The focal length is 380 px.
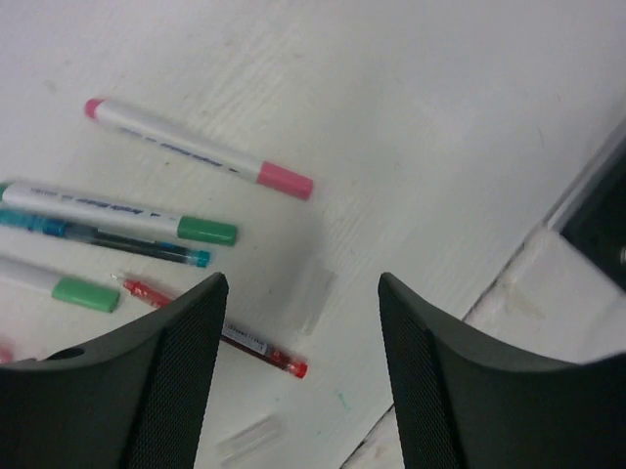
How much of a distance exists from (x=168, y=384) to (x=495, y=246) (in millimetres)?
209

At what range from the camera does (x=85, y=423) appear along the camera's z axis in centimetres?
6.0

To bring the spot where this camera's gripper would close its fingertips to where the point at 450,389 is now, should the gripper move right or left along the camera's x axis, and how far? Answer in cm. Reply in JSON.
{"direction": "right", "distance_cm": 3.3}

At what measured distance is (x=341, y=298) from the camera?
0.23 metres

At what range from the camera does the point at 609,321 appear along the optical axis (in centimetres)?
25.2

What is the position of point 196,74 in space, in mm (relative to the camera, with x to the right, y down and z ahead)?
(-65, -86, 201)

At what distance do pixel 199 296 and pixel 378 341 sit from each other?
0.15 meters

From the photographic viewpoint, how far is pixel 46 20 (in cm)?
18.8

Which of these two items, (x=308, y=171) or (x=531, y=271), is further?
(x=531, y=271)

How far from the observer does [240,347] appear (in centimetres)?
22.4

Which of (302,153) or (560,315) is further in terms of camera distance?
(560,315)

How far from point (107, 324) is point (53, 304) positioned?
0.100ft

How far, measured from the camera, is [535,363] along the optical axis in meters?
0.07

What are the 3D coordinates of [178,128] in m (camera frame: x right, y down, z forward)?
(-0.075, -0.058, 0.203)

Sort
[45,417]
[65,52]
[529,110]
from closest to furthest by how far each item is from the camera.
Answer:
[45,417] < [65,52] < [529,110]

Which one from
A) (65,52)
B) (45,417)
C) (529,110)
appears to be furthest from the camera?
(529,110)

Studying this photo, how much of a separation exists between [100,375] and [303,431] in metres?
0.20

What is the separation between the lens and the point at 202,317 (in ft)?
0.39

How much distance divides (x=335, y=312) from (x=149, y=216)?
119mm

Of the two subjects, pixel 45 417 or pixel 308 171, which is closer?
pixel 45 417

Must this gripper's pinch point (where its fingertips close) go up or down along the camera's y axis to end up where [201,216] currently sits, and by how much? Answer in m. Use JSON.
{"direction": "up", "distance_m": 0.036}

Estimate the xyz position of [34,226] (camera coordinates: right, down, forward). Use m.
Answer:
(-0.148, -0.006, 0.197)

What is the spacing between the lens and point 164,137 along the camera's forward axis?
0.653 ft

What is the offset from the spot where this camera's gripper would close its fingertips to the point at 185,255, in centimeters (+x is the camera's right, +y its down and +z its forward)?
(-6.5, -1.5, 5.9)

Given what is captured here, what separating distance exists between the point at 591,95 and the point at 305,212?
0.621 ft

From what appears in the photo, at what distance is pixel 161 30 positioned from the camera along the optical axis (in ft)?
0.64

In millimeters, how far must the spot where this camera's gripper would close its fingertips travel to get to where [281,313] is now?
83
